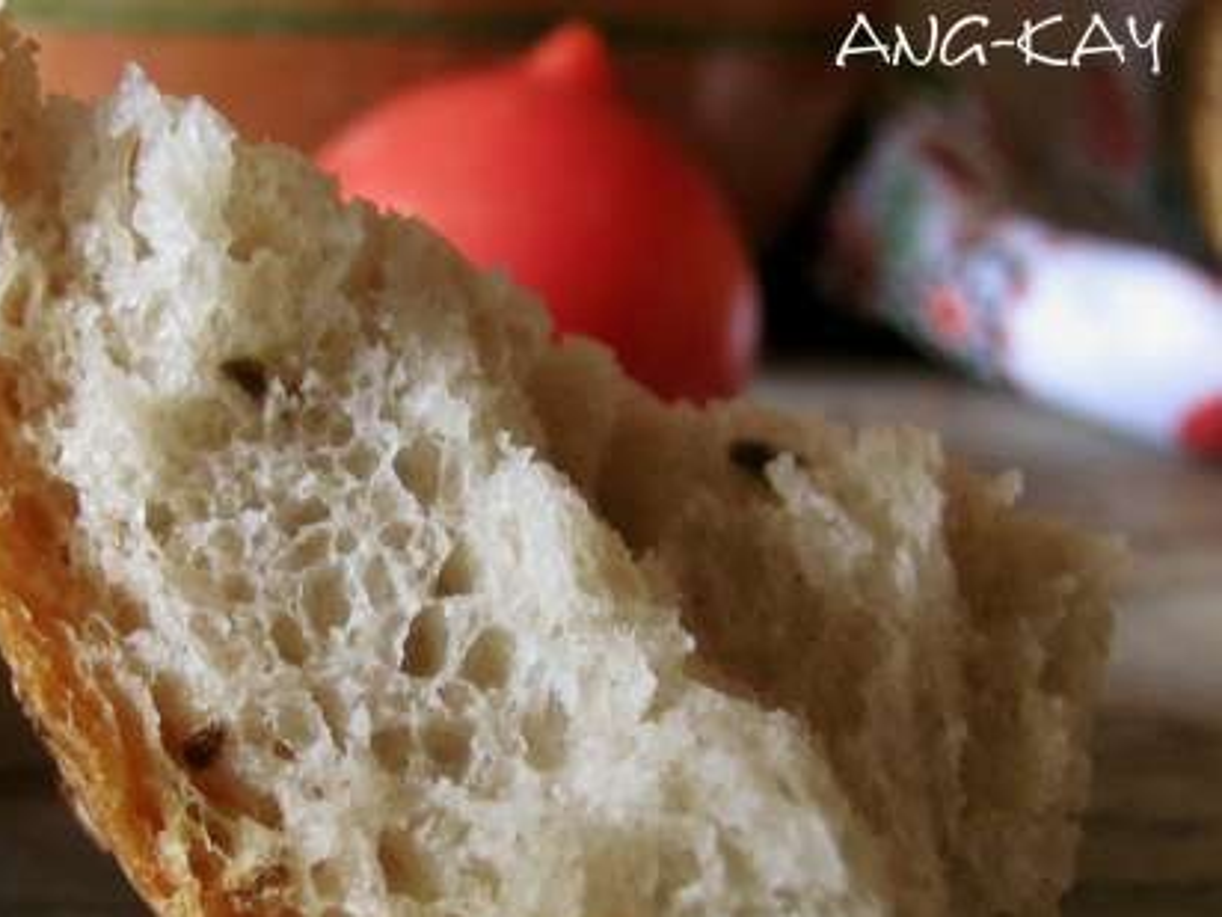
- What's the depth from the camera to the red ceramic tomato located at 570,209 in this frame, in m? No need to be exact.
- I'd say 0.44 m.
